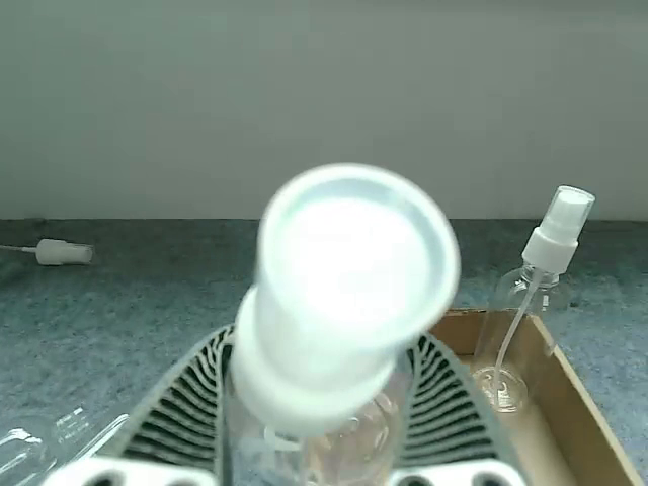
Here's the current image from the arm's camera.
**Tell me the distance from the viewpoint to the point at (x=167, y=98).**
~40.5 cm

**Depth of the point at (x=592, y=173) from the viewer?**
~45.8 cm

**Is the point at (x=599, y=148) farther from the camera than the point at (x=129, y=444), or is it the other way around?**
The point at (x=599, y=148)

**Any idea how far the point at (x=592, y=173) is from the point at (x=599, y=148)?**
~2.7 cm

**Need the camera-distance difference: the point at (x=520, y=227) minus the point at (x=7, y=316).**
~12.1 cm

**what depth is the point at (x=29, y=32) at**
~37.3 cm

